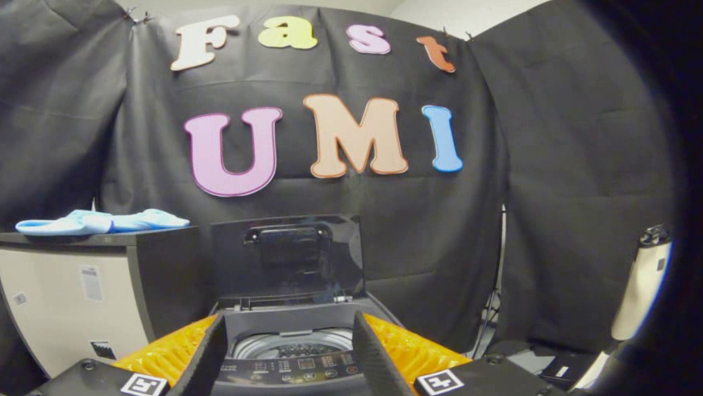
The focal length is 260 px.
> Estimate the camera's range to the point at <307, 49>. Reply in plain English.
Roughly 81 centimeters.
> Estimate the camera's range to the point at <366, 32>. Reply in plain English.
Roughly 91 centimeters from the viewpoint.
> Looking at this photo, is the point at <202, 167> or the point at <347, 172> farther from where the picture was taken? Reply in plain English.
Farther: the point at <347, 172>
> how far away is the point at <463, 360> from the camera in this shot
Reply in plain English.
Its depth is about 9 centimeters.
